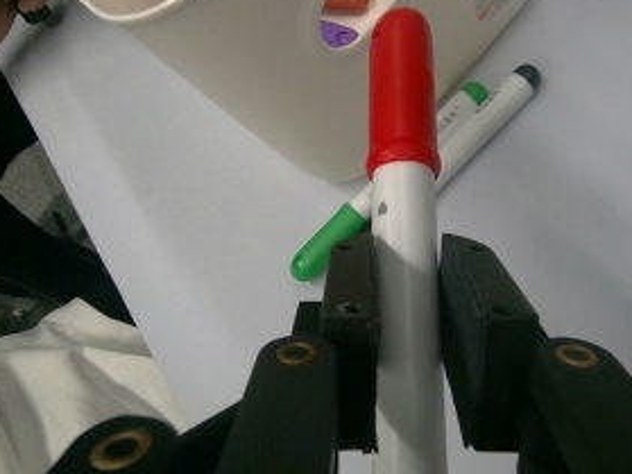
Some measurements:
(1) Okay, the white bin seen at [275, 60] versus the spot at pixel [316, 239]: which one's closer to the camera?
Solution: I'd say the white bin seen at [275, 60].
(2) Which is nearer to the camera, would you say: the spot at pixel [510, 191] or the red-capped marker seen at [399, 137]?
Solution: Closer: the red-capped marker seen at [399, 137]
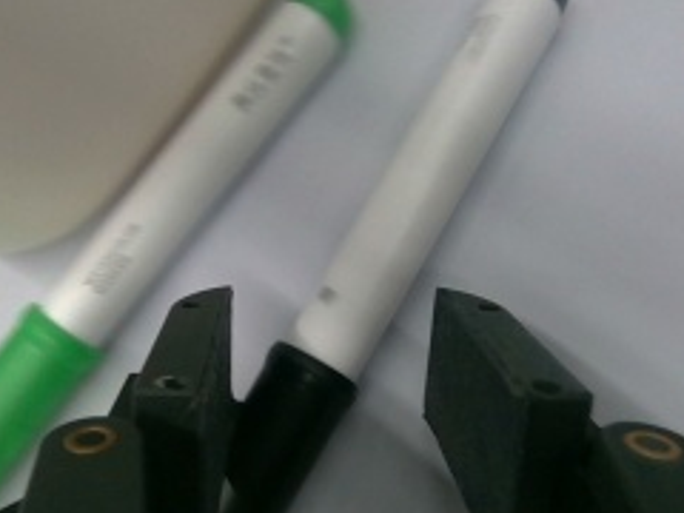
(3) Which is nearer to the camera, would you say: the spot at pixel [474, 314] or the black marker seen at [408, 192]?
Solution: Closer: the spot at pixel [474, 314]
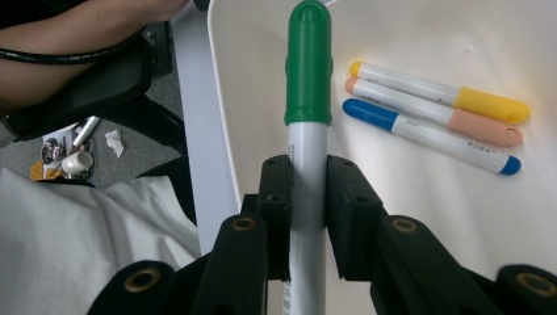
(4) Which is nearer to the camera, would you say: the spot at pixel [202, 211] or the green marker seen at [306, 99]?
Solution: Closer: the green marker seen at [306, 99]
